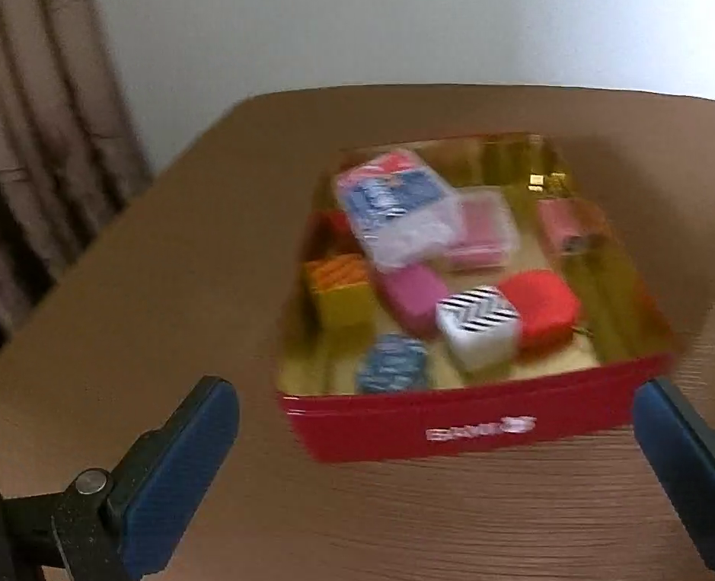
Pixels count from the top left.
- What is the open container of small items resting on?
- A brown table
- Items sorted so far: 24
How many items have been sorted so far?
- 24 items
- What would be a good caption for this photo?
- A red tin with a gold interior holds an assortment of small colourful items between two gripper fingers.
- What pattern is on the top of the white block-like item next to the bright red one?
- Zigzag
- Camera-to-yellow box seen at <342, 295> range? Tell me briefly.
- Close to 280 millimetres.
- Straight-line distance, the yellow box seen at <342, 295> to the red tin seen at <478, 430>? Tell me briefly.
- The distance is about 115 millimetres.
